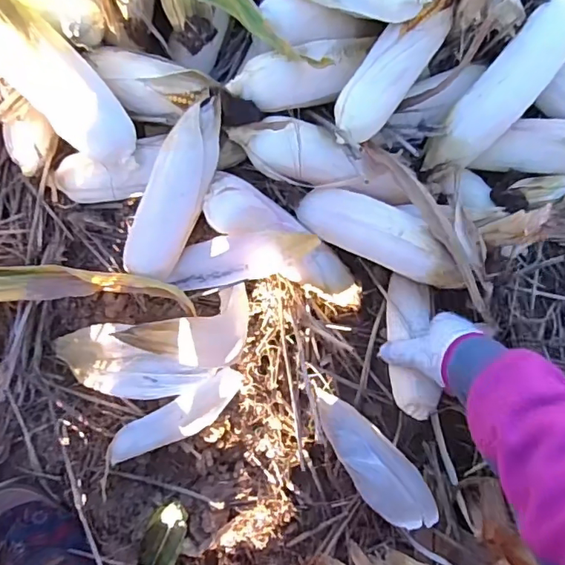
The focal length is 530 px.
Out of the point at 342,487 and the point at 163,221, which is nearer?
the point at 163,221

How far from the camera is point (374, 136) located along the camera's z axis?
0.590 meters

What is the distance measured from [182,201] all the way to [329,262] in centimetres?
17.8

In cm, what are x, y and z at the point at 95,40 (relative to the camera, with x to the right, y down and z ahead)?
(-19.8, -25.7, 56.7)

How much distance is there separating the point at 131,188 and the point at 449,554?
538 millimetres

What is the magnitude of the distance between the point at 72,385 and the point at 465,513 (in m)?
0.472

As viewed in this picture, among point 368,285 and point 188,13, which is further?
point 368,285

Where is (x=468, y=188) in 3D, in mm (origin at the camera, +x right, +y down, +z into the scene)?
(218, -109, 615)

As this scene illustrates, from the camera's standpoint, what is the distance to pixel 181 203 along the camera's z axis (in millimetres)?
549

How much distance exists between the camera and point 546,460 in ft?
1.158

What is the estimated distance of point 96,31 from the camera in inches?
22.15

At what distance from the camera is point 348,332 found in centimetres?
64.5

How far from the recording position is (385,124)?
1.929 ft

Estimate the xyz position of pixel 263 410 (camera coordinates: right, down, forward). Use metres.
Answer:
(-0.021, 0.148, 0.608)

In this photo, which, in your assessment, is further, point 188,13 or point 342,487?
point 342,487

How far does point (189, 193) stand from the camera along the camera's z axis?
54.7 centimetres

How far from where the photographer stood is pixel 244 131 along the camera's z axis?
57.6cm

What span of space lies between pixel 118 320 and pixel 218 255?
14.1 centimetres

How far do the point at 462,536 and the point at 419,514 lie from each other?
52 mm

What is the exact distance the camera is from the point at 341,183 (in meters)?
0.611

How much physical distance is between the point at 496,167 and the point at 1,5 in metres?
0.542
